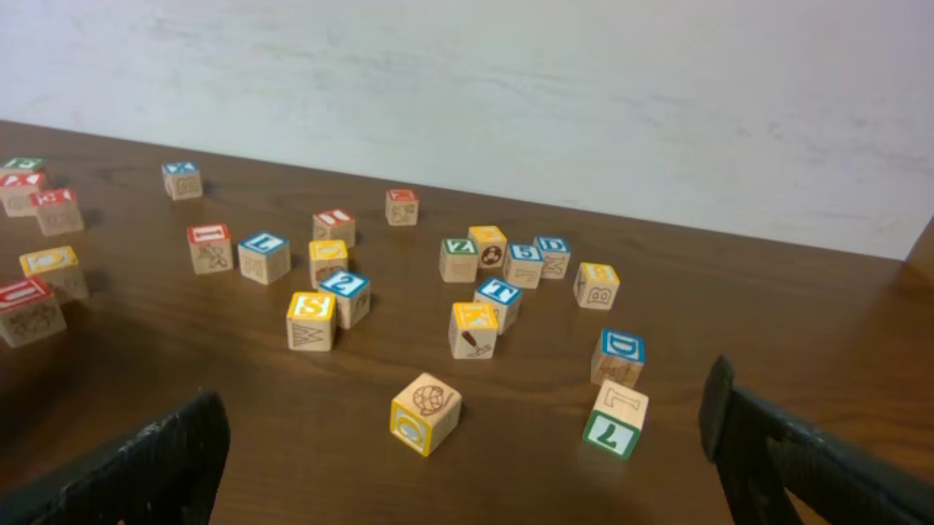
**Say whether the arm needs to shift left or right to align with the skewed yellow cube located at x=310, y=320.
(a) right
(b) left**
(b) left

**Forward distance along the approach axis, fingertips to the skewed yellow cube located at x=310, y=320?
(a) 4.7 inches
(b) 8.0 inches**
(b) 8.0 inches

